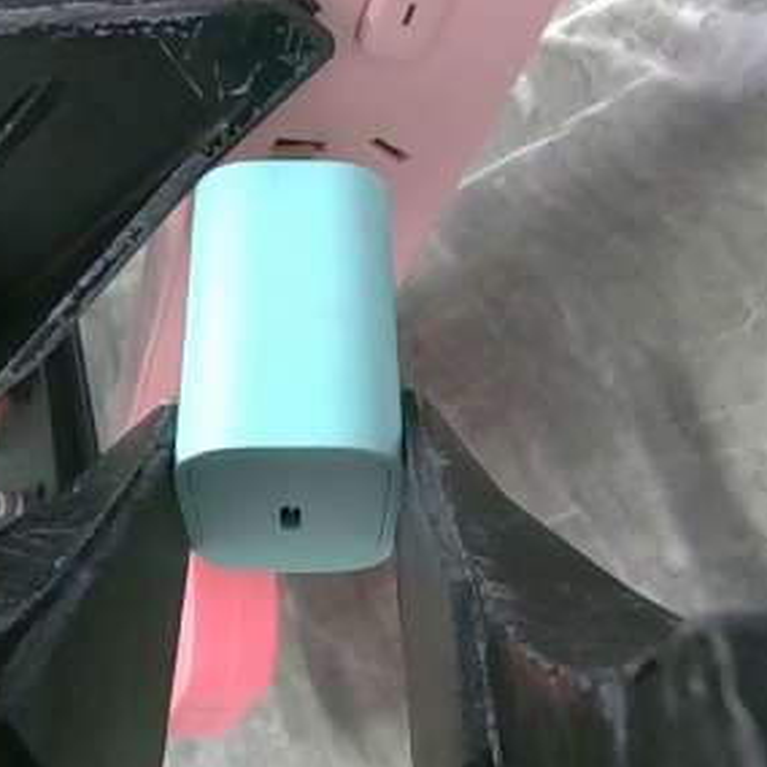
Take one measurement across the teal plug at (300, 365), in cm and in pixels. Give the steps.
Real span ≈ 2.6 cm
Endpoints: (184, 365), (398, 365)
Span in the image = 398 − 184 = 214 px
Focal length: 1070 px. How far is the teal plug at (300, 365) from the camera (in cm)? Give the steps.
Distance from the camera = focal length × real span ÷ span in the image = 1070 × 2.6 ÷ 214 = 13.0 cm
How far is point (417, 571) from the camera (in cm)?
8.6
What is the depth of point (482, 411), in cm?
21.8
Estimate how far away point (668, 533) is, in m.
0.18
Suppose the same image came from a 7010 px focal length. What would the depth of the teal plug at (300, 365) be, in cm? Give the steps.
Distance from the camera = focal length × real span ÷ span in the image = 7010 × 2.6 ÷ 214 = 85.2 cm
